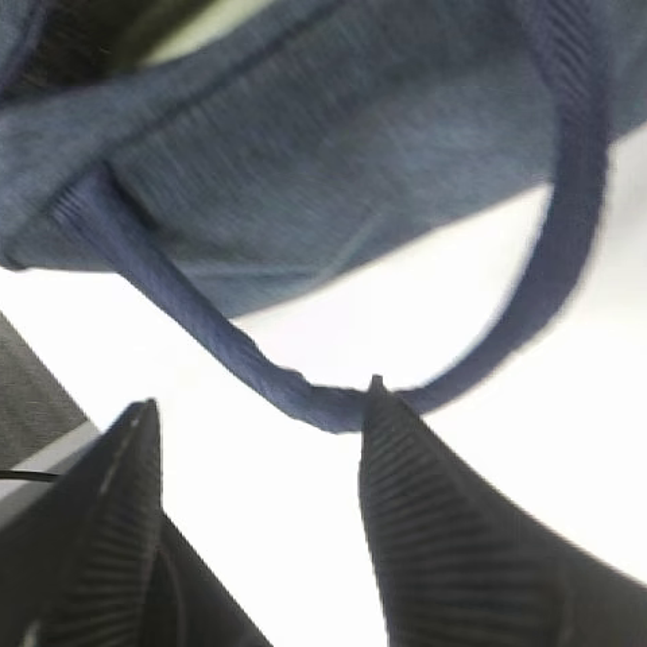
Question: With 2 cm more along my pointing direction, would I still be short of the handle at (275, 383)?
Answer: yes

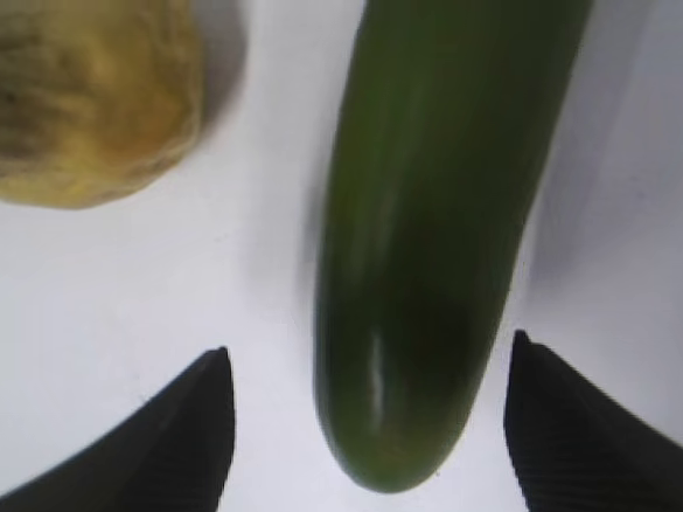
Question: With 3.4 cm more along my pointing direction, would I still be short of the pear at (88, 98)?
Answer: no

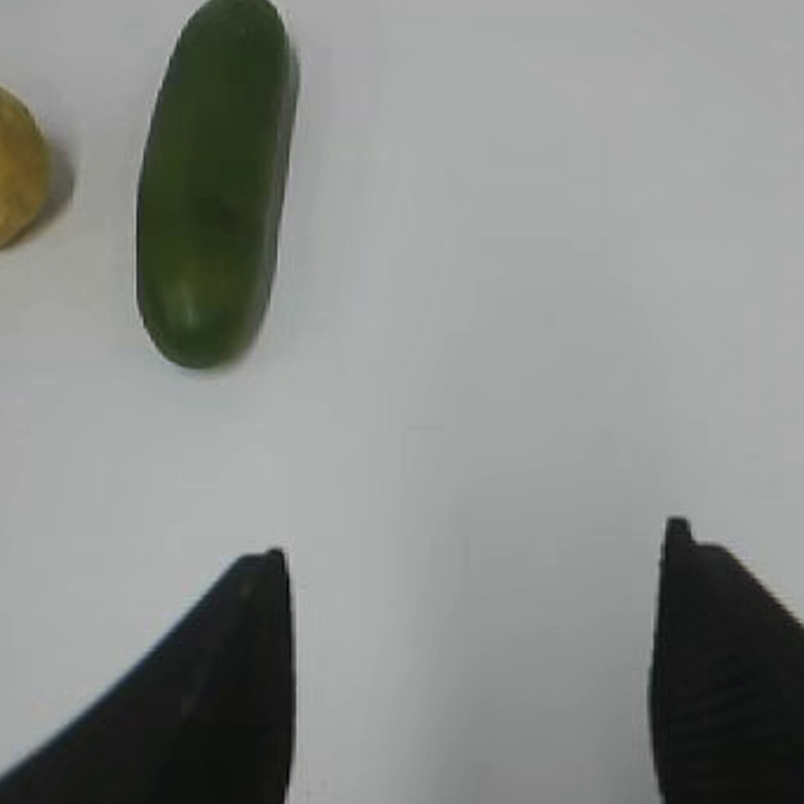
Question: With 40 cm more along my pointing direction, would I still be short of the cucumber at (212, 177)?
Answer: no

